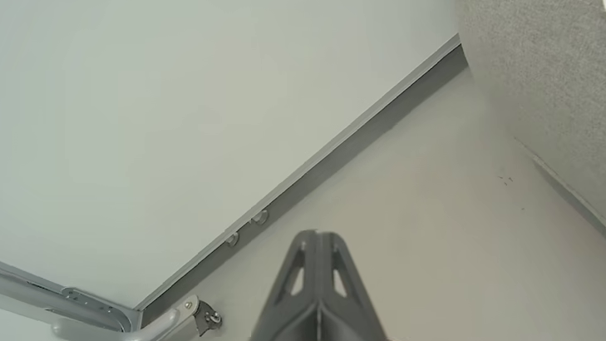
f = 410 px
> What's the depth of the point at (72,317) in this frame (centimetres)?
82.9 cm.
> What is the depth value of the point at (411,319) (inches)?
21.3 in.
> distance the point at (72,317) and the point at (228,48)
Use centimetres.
64.5 cm.
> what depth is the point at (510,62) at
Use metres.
0.316 m.
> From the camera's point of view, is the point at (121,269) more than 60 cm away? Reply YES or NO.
YES.
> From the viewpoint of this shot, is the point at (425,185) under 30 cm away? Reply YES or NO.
NO.
